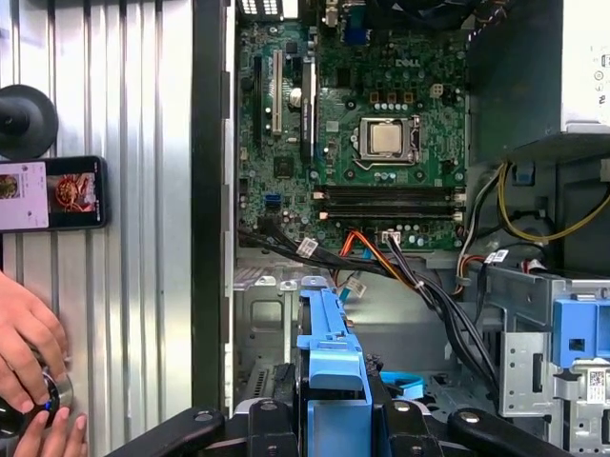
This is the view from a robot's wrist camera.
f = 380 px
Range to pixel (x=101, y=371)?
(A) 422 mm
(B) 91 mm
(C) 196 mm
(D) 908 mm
A
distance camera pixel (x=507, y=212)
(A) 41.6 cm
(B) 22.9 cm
A
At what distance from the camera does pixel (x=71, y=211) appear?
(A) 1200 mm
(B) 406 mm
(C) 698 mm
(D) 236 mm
B
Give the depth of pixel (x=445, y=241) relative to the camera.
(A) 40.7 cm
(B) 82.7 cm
A
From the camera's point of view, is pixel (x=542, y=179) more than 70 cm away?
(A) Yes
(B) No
B
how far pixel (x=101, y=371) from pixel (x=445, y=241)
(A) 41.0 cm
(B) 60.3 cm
A
